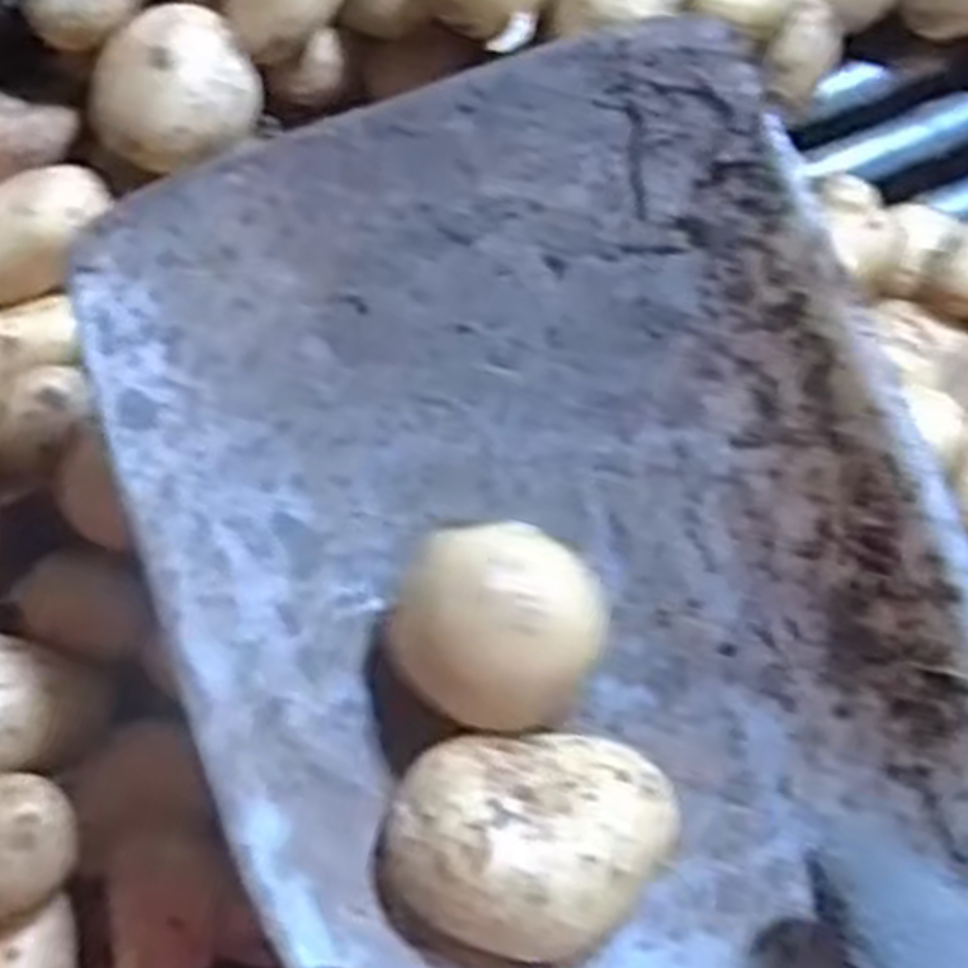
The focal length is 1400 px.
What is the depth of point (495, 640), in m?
0.332
